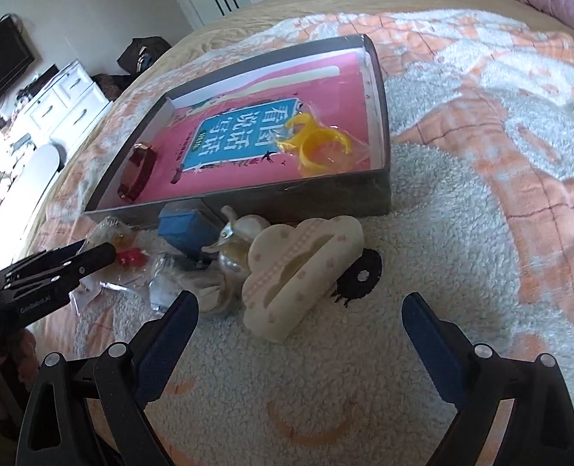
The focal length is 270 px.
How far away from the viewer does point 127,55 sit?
1.570m

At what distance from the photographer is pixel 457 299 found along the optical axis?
0.104m

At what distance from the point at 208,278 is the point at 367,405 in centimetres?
10.8

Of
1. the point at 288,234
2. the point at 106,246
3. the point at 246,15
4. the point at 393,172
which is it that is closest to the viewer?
the point at 288,234

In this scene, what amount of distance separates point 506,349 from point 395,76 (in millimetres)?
255

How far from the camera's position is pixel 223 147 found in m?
0.241

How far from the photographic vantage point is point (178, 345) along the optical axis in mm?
90

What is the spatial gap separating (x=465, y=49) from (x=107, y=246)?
1.384 ft

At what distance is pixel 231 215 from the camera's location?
0.151m

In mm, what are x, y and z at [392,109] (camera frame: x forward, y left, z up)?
(195, -89, 105)

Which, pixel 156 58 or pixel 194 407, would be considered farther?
pixel 156 58

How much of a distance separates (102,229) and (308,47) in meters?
0.297

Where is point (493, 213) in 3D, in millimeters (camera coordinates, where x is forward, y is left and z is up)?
(113, -113, 10)

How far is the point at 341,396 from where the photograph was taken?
10.1cm

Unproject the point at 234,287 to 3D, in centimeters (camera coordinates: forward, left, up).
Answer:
(14.7, 3.0, -3.1)

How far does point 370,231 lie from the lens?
0.148m

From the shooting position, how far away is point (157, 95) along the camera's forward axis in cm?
47.0

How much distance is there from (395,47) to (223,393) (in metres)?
0.383

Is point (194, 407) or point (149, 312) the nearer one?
point (194, 407)

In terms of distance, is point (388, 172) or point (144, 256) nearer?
point (388, 172)

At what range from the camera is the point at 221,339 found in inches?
5.50

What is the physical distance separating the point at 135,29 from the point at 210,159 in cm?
268.7

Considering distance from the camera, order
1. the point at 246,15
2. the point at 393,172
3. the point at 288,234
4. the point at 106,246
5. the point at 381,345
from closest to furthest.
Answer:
the point at 381,345 → the point at 288,234 → the point at 393,172 → the point at 106,246 → the point at 246,15
